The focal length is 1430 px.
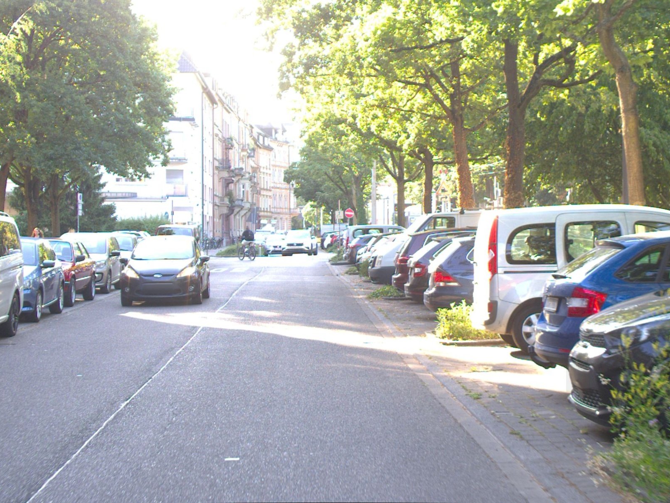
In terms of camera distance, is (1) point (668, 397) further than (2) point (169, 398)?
No

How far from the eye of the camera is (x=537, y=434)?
10648mm

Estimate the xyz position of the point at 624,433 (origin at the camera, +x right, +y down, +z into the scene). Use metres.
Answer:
(1.79, 1.12, 8.88)

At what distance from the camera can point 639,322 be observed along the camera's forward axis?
32.3ft

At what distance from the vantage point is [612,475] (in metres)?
8.53

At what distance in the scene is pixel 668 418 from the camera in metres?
8.73

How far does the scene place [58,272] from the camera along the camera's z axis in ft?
85.0

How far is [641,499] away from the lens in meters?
7.85

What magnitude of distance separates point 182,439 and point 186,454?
70 centimetres

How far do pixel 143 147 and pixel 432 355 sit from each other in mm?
40036

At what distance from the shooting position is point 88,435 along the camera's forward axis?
10904mm

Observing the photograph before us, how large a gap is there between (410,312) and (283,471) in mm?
18231

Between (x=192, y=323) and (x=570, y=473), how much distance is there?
50.5 feet

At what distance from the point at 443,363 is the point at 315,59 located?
93.3ft

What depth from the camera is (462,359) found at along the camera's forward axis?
1755 cm

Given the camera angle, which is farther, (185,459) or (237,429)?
(237,429)

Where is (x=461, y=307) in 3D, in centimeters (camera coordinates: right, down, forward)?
(195, 85, 2218)

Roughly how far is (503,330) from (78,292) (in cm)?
1405

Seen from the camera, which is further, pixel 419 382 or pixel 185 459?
pixel 419 382

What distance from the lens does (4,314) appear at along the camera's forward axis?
20919 mm

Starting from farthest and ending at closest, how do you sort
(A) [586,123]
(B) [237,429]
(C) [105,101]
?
(C) [105,101], (A) [586,123], (B) [237,429]

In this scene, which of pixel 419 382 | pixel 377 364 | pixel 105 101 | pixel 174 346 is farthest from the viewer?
pixel 105 101

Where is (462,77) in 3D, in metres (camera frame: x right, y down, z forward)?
(3.80, -5.14, 42.71)
